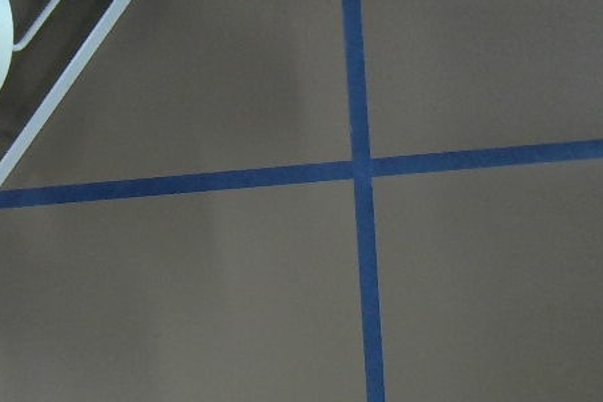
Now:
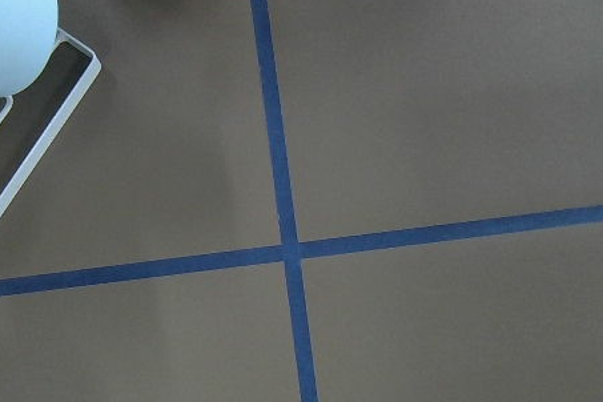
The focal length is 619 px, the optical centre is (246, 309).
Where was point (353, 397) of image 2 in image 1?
[419, 331]
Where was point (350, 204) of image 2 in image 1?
[431, 117]
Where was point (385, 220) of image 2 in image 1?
[469, 137]
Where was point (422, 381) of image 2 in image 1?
[497, 317]
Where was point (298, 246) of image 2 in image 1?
[370, 163]
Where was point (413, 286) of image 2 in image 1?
[495, 213]
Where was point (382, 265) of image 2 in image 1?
[462, 188]
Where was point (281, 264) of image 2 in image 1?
[350, 181]
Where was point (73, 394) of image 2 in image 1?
[121, 312]
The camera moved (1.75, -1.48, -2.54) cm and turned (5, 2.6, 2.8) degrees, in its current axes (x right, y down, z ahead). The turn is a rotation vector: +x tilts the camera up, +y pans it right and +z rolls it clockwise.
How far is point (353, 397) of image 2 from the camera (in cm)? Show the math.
In image 1: (419, 331)
Lens distortion: small
Without the rotation = (419, 331) rotated by (-5, -2.6, -2.8) degrees = (392, 377)
Parallax in x = 392 - 353 = 39 px
Pixels from centre = 392 - 246 = 146 px
Depth = (focal length * move right - pixels from centre * move ahead) / parallax = (619 * 1.75 - 146 * (-2.54)) / 39 = (1083.25 - (-370.84)) / 39 = 1454.09 / 39 = 37.3 cm
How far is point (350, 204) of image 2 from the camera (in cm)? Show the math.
In image 1: (431, 117)
Lens distortion: small
Without the rotation = (431, 117) rotated by (-5, -2.6, -2.8) degrees = (389, 169)
Parallax in x = 389 - 350 = 39 px
Pixels from centre = 389 - 246 = 143 px
Depth = (focal length * move right - pixels from centre * move ahead) / parallax = (619 * 1.75 - 143 * (-2.54)) / 39 = (1083.25 - (-363.22)) / 39 = 1446.47 / 39 = 37.1 cm
